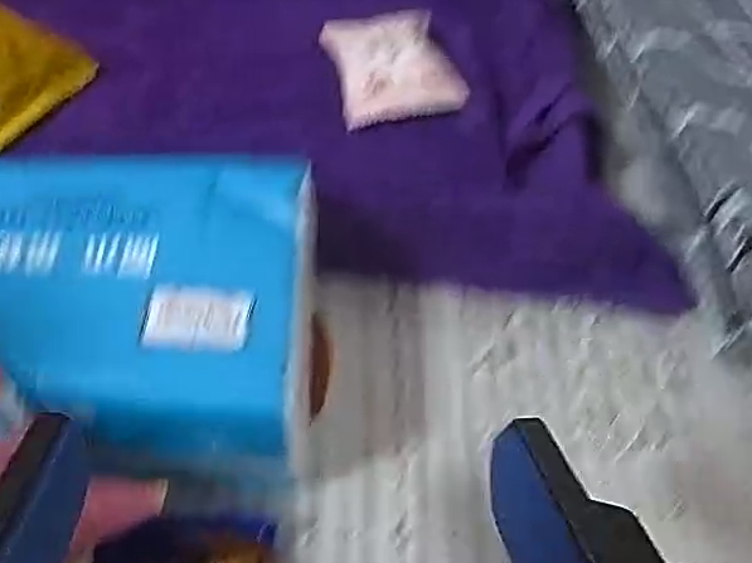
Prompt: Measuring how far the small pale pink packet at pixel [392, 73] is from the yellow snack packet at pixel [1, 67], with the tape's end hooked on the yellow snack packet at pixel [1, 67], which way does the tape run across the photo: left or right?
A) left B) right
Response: B) right

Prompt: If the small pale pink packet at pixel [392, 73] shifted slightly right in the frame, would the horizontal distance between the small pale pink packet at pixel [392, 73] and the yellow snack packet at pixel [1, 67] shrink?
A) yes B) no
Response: B) no

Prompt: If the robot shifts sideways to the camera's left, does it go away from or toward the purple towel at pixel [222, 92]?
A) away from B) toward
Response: B) toward

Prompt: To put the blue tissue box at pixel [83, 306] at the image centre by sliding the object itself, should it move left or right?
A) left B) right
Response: B) right

